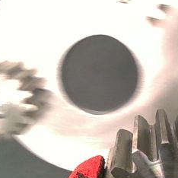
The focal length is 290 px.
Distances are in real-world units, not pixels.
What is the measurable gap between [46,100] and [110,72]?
0.043 meters

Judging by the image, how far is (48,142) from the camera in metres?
0.195

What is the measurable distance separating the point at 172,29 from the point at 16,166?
0.453ft

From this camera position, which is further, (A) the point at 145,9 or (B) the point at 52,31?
(B) the point at 52,31

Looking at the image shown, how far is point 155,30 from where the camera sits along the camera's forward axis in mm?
165

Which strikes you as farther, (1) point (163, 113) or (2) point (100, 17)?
(2) point (100, 17)

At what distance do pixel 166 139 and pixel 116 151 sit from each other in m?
0.016

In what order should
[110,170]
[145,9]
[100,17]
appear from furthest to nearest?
[100,17] → [145,9] → [110,170]

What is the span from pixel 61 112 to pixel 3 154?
54mm

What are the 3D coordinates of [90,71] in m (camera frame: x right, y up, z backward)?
(0.001, 0.010, -0.182)

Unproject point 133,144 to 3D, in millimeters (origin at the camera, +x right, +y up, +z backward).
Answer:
(13, -16, -84)

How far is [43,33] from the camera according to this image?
175 mm

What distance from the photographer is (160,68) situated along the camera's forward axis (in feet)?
0.558

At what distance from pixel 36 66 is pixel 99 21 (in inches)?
1.80

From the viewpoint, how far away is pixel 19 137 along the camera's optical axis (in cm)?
19.6

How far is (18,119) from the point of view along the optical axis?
161 mm

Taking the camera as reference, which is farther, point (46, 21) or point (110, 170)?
point (46, 21)

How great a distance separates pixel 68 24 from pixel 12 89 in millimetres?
48

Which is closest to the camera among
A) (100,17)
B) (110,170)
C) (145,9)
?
(110,170)

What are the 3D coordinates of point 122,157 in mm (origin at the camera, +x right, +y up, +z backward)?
(10, -20, -85)

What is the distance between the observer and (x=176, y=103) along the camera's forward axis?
0.173m

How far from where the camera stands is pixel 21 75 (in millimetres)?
164

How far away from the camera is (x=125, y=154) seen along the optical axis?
0.286ft
